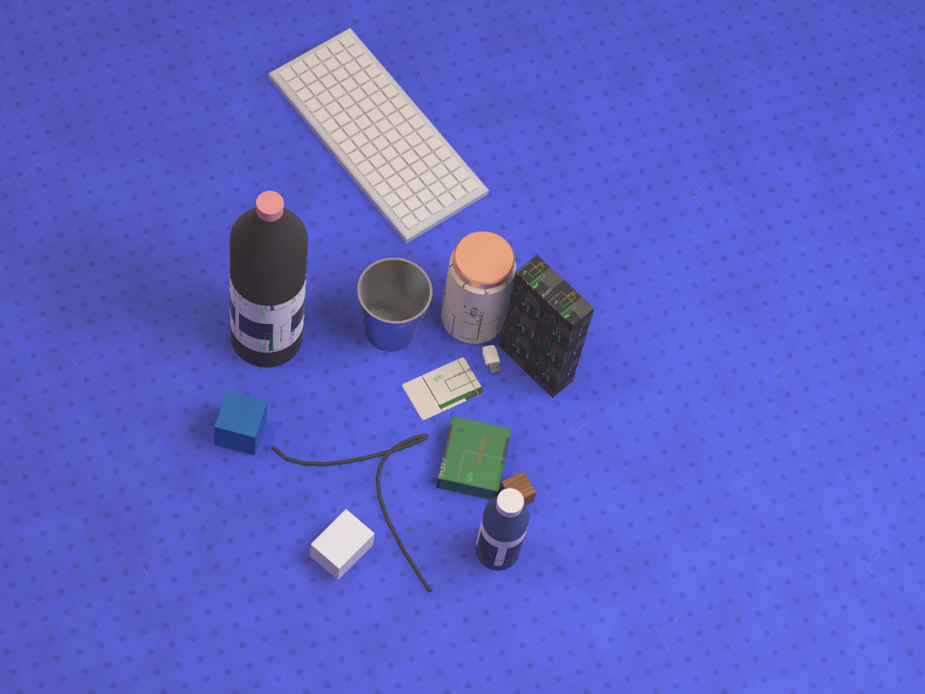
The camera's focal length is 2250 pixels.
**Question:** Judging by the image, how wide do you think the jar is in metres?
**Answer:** 0.08

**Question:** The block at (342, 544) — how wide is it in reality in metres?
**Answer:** 0.07

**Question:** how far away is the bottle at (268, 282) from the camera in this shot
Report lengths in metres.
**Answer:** 2.54

